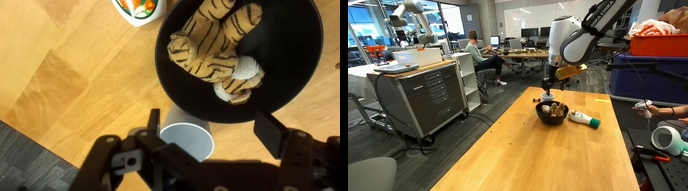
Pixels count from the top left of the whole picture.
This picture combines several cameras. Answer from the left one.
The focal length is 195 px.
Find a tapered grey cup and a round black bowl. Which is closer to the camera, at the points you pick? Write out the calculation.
Tapered grey cup: pixel (186, 141), depth ~ 30.1 cm
Round black bowl: pixel (287, 87), depth ~ 23.4 cm
Depths: 23.4 < 30.1
Closer to the camera: round black bowl
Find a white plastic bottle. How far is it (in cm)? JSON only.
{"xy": [140, 10], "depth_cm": 21.7}
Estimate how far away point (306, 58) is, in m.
0.212
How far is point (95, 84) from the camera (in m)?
0.335
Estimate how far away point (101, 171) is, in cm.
8.6
